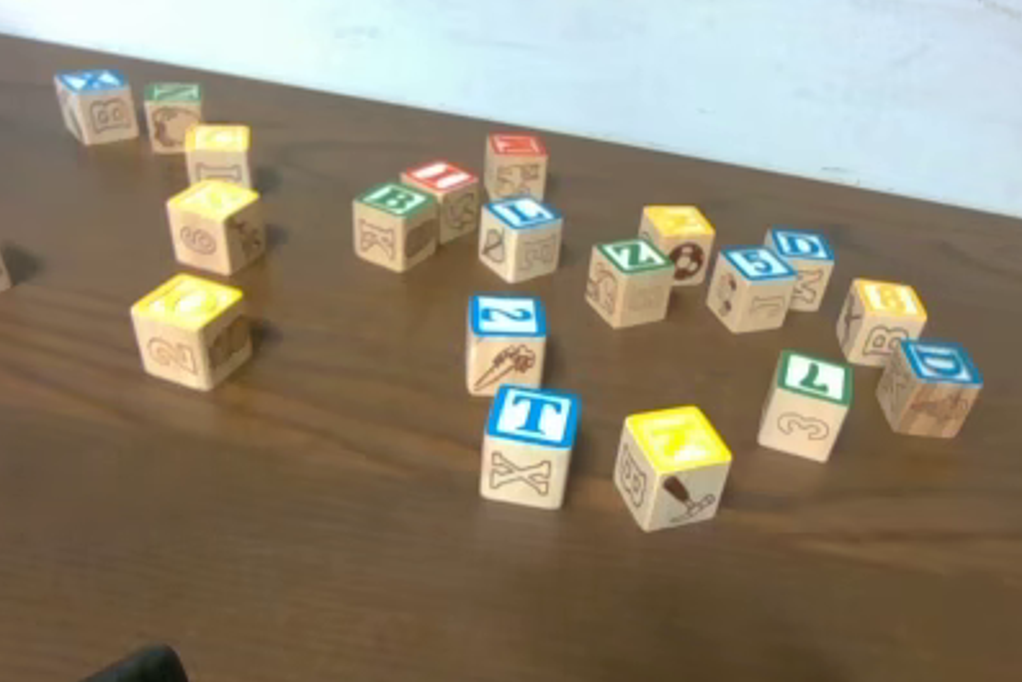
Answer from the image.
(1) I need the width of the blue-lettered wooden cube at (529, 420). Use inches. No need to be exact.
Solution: 1 in
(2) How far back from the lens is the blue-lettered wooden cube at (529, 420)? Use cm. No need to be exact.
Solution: 29 cm
